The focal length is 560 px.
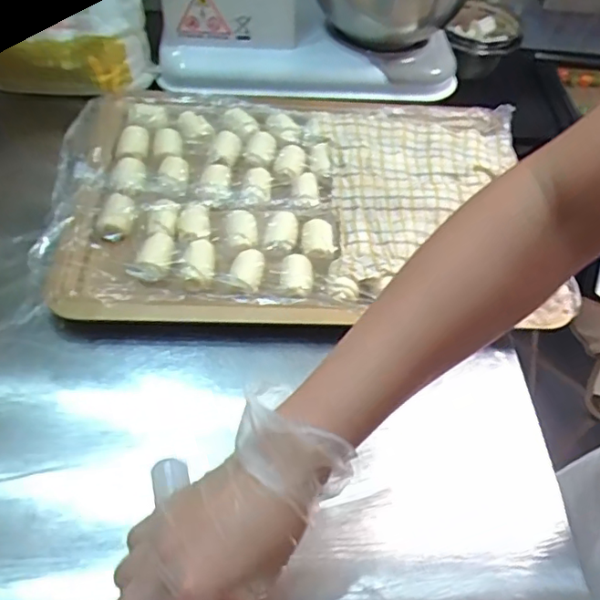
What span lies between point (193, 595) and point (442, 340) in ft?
0.608

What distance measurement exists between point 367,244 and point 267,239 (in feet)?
0.321

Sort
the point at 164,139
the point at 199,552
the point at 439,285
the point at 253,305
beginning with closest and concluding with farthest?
the point at 199,552 → the point at 439,285 → the point at 253,305 → the point at 164,139

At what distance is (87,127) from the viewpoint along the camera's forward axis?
64.6 centimetres

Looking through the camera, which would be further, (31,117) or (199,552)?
(31,117)

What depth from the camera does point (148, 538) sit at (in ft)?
1.020

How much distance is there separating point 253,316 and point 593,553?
329mm

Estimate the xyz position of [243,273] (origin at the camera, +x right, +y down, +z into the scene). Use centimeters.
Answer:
(-5.1, -2.4, 51.3)

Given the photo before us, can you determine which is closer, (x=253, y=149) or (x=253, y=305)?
(x=253, y=305)

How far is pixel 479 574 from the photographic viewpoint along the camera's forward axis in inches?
15.81

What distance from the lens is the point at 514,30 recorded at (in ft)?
5.126

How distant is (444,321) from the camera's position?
12.32 inches

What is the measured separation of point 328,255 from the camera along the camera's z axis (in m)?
0.545

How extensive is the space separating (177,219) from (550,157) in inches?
14.07

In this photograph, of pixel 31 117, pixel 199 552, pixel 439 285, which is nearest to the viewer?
pixel 199 552

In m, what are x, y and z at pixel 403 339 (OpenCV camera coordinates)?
(0.058, 0.022, 0.313)

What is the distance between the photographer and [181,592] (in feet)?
0.918

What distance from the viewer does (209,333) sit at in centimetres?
49.6

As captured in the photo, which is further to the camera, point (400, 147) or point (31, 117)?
point (31, 117)

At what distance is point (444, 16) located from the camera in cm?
71.3

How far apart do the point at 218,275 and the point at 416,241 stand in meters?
0.198

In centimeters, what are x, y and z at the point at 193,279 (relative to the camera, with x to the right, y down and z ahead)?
(-9.7, -1.9, 51.6)

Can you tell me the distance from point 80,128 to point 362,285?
0.370 m
